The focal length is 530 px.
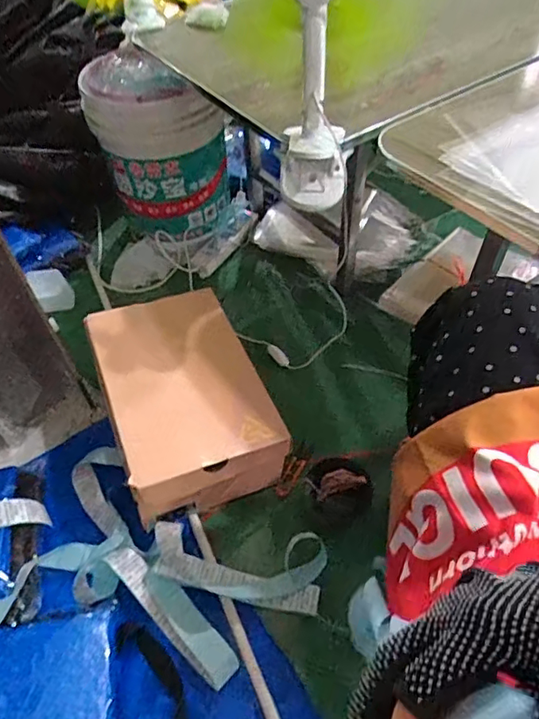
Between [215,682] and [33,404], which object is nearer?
[215,682]

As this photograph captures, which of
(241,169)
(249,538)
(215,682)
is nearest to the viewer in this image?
(215,682)

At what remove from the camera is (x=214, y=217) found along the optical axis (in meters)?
1.317

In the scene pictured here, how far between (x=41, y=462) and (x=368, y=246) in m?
0.839

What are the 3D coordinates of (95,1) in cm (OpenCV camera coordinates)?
(-47.7, -98.4, 146.9)

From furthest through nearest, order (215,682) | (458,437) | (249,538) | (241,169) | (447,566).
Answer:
(241,169), (249,538), (215,682), (458,437), (447,566)

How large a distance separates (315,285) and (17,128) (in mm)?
901

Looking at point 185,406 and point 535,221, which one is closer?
point 535,221

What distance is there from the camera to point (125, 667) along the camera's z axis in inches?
29.06

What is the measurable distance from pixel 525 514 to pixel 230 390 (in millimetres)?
560

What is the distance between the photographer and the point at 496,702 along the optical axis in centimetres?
21.7

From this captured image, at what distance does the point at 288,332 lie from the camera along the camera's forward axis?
1182 mm

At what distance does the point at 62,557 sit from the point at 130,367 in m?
0.324

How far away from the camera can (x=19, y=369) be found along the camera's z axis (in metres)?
0.963

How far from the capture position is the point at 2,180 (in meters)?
1.277

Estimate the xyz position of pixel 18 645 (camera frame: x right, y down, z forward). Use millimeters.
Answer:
(-343, 391, 731)

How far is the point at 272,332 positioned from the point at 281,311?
0.278 feet

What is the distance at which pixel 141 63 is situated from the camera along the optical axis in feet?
3.970

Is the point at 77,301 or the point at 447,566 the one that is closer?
the point at 447,566

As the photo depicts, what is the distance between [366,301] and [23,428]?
0.749 meters

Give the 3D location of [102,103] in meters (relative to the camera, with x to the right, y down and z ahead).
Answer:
(-0.343, -0.526, 1.100)

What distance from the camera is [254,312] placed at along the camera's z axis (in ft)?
4.029

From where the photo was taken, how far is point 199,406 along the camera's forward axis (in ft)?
2.827
